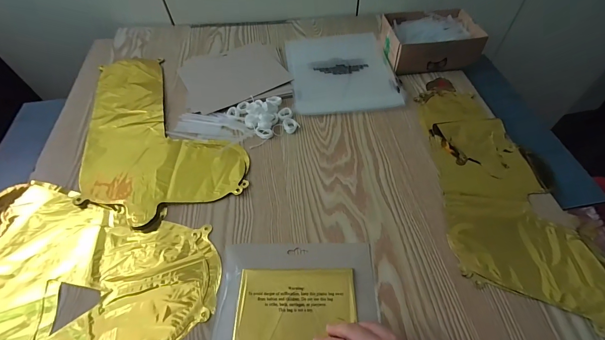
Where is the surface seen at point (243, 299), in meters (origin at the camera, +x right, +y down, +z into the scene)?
(-0.072, 0.157, 0.370)

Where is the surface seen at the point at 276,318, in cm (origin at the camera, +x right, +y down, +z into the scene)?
(-3.0, 17.4, 35.5)

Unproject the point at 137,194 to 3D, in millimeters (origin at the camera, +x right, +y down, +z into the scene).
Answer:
(-247, 36, 461)

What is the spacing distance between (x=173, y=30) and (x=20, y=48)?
50.0cm

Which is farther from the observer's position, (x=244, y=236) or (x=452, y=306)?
(x=244, y=236)

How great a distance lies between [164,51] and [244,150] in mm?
370

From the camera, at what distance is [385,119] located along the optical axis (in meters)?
0.549

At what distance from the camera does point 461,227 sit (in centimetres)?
41.6

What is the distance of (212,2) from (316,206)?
588 mm

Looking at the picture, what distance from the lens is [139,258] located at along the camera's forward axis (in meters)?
0.411

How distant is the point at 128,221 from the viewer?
43.9cm

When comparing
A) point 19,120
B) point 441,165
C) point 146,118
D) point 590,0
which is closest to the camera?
point 441,165

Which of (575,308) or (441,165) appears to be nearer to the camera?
(575,308)

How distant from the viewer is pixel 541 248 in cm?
39.0

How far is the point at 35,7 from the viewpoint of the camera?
0.907m

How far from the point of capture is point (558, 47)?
3.427 feet

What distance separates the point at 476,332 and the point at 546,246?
0.162m

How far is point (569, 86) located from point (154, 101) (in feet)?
4.730

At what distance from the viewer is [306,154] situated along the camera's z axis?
50.5 cm

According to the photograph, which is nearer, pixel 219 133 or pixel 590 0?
pixel 219 133

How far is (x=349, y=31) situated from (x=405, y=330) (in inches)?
26.66

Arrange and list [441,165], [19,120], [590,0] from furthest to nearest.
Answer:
[590,0] → [19,120] → [441,165]

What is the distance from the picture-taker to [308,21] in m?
0.761
